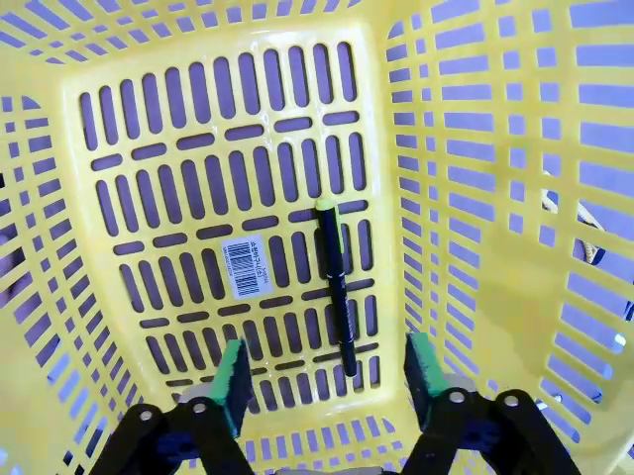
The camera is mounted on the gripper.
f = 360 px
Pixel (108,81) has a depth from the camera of 6.4 in.
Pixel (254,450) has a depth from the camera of 9.5 in.
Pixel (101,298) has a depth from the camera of 7.6 in.
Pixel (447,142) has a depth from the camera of 5.9 in.
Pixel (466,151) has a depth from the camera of 5.4 in.
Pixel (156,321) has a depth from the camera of 8.5 in.
